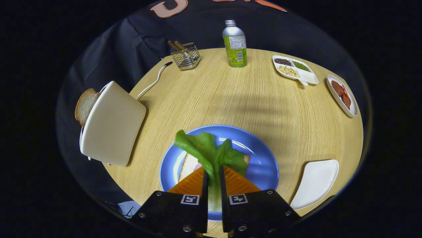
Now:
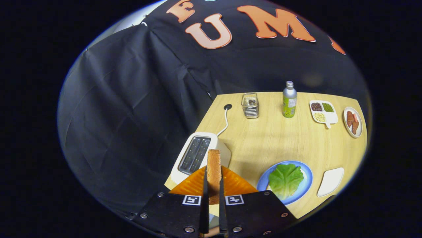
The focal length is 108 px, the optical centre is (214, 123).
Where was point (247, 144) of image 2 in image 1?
[170, 100]
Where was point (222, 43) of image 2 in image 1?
[178, 10]
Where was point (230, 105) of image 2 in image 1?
[170, 63]
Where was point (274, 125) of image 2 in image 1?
[212, 75]
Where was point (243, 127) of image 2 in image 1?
[173, 80]
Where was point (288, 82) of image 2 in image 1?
[228, 21]
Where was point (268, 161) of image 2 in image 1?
[190, 123]
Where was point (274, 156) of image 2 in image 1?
[201, 115]
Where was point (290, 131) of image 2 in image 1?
[235, 81]
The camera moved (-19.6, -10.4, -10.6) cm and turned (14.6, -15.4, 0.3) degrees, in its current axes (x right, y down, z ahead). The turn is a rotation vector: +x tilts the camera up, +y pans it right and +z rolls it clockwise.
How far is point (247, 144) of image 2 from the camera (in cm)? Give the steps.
Same point in image 1: (170, 100)
Lens distortion: too large to triangulate
Depth ≈ 45.3 cm
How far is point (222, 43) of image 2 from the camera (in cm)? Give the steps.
Same point in image 1: (178, 10)
Lens distortion: too large to triangulate
Depth ≈ 53.1 cm
